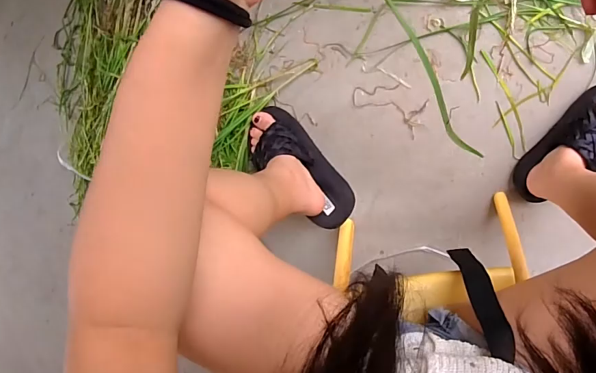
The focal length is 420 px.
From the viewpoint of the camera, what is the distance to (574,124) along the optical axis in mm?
555

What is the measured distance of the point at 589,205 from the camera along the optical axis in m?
0.40

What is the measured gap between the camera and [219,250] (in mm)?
335

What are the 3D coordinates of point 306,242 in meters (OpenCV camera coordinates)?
(0.016, 0.110, 0.825)

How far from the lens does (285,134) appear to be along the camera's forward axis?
0.71 metres

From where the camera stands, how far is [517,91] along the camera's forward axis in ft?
2.04

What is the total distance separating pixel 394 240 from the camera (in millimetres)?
780

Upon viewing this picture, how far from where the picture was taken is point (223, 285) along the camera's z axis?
32.5 cm

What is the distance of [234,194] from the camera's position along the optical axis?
412 mm

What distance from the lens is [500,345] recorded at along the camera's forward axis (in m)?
0.36
